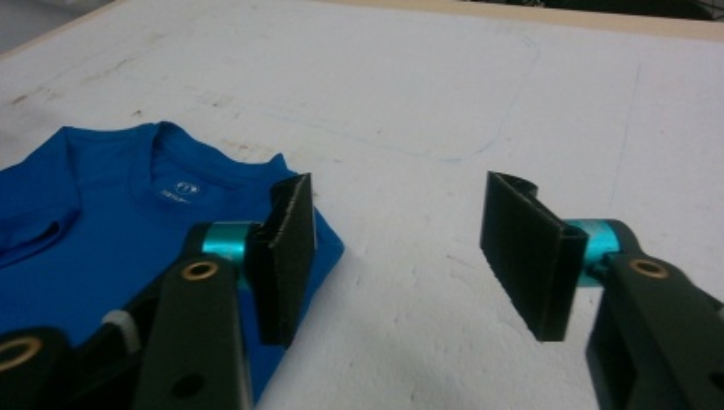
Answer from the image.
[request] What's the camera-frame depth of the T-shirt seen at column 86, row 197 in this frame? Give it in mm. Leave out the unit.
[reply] 260
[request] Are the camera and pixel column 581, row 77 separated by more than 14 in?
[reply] no
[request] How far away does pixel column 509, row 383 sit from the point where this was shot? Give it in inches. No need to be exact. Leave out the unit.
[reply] 6
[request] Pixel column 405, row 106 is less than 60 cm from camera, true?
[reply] yes
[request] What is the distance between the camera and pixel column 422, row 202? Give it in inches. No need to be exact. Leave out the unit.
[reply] 8
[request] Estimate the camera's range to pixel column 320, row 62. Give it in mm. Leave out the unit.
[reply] 344
